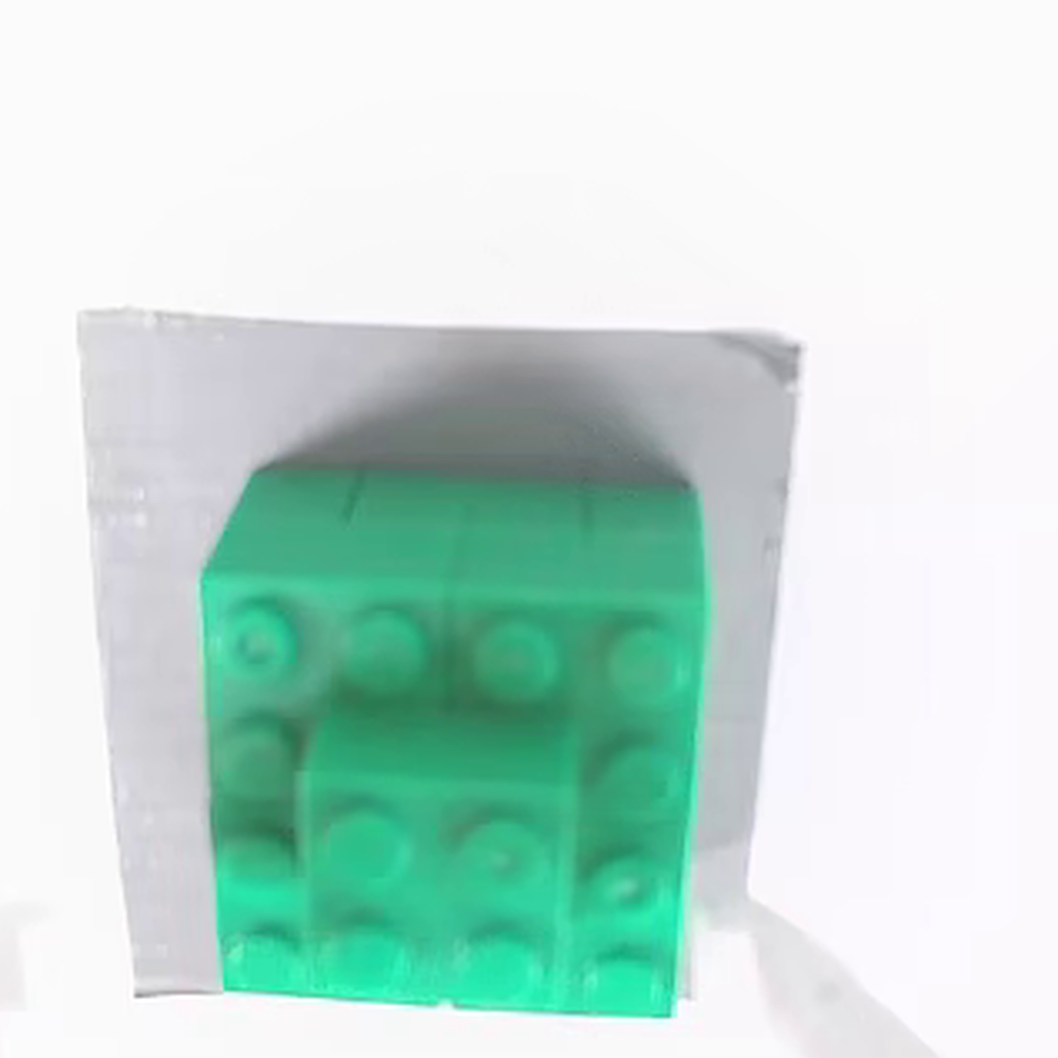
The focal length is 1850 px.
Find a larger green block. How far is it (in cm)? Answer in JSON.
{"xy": [455, 665], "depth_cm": 11.3}
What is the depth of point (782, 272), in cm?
12.3
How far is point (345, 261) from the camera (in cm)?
12.4
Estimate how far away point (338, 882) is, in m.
0.108
